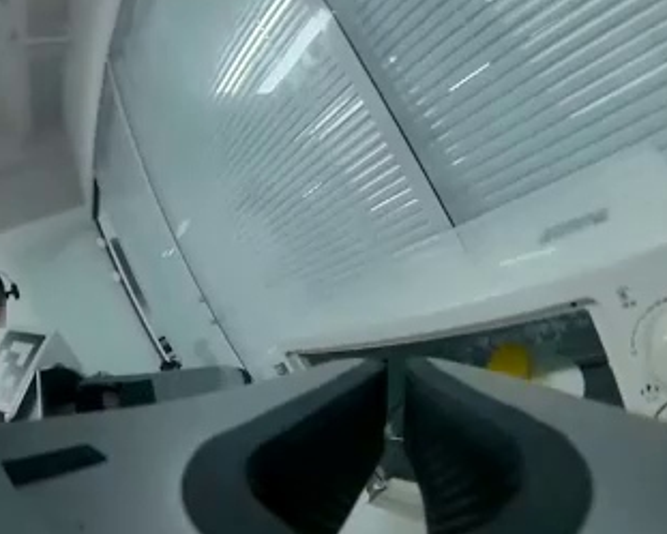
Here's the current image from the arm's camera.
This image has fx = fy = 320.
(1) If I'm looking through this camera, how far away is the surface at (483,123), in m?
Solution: The distance between the lens and the surface at (483,123) is 0.372m.
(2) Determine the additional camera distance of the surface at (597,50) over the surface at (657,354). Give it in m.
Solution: The depth of the surface at (597,50) exceeds that of the surface at (657,354) by 0.127m.
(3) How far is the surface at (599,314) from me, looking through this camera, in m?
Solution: From the viewpoint of this photo, the surface at (599,314) is 0.130m away.
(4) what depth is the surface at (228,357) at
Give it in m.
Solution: The surface at (228,357) has a depth from the camera of 1.388m.
